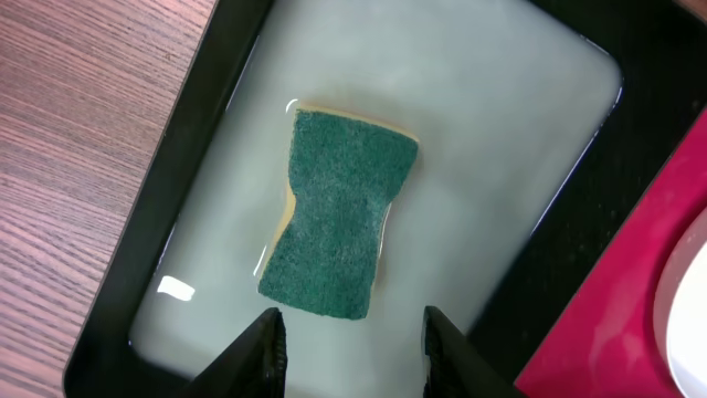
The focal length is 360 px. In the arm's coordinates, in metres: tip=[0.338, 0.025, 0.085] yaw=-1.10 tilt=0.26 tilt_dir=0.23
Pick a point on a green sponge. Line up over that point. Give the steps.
Green sponge: pixel (336, 216)
Spot straight below the gripper: (342, 244)
Gap right in the picture ≈ -0.002 m
Gap up in the picture ≈ 0.013 m
Picture right, in the arm's axes = (cos(yaw), sin(yaw)) = (cos(-1.10), sin(-1.10)) = (0.454, -0.891)
Picture up, in the arm's axes = (-sin(yaw), cos(yaw)) = (0.891, 0.454)
Move = gap right × picture right + gap up × picture up = -0.002 × (0.454, -0.891) + 0.013 × (0.891, 0.454) = (0.011, 0.008) m
New position = tip + move = (0.338, 0.025) + (0.011, 0.008) = (0.349, 0.033) m
Distance to move = √(0.011² + 0.008²) = 0.014 m
Already lined up (within 0.02 m)? 0.014 < 0.02, so yes
